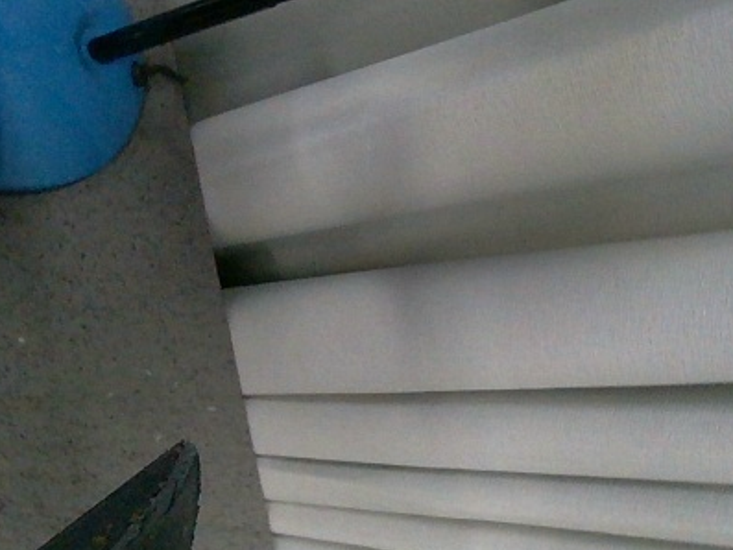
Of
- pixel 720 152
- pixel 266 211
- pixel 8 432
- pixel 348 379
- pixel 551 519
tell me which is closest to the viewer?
pixel 720 152

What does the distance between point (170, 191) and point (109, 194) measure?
3.8 cm

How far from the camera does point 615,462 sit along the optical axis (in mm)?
283

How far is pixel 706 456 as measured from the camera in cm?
25.8

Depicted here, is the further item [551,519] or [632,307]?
[551,519]

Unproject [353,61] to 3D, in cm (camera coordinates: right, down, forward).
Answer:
(-0.6, -10.9, 38.1)

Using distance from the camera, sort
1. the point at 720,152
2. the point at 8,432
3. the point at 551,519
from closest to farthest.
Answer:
1. the point at 720,152
2. the point at 551,519
3. the point at 8,432

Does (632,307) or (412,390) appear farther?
(412,390)

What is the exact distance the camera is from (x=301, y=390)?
1.335 feet

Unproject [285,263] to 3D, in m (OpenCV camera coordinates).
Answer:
(-0.047, -0.007, 0.444)

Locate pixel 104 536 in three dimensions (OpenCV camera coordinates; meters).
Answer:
(-0.027, 0.028, 0.079)

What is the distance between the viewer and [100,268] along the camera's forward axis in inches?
14.96

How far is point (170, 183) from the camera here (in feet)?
1.374

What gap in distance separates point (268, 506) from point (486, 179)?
0.246 metres

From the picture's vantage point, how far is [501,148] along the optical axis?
1.007ft

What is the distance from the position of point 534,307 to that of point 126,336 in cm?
21.0

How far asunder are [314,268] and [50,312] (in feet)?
0.468

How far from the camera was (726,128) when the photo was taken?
0.254 meters

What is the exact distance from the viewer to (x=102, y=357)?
375 mm

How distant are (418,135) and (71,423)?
0.212 meters

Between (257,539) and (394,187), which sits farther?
(257,539)

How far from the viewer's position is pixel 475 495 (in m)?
0.336

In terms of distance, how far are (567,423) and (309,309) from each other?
0.159 m
